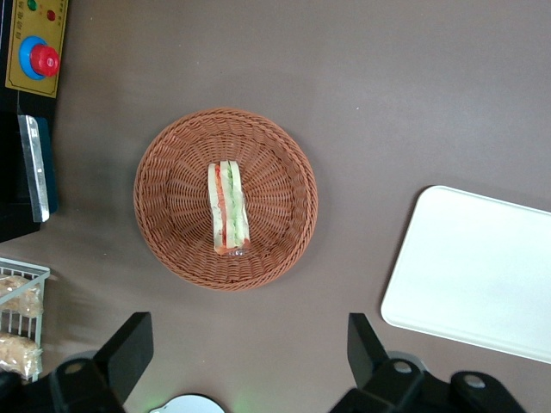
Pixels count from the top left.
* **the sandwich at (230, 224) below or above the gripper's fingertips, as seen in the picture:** above
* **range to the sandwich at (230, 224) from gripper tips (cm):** 35.6
